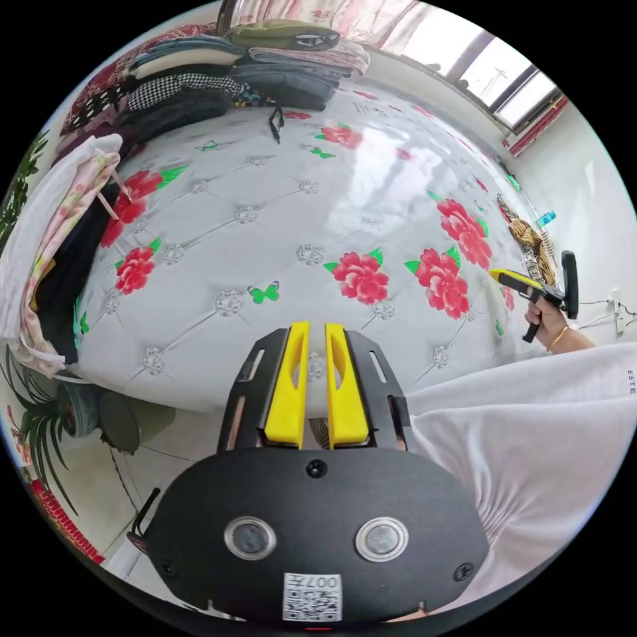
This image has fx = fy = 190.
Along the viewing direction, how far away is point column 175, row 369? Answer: I'd estimate 21.7 cm.
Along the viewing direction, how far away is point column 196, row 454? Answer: I'd estimate 95.4 cm.
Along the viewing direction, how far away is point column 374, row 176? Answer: I'd estimate 37.8 cm.
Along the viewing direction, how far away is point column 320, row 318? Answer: I'd estimate 27.7 cm.
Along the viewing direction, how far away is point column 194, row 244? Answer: I'd estimate 26.1 cm.
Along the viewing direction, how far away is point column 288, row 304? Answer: I'd estimate 27.2 cm.
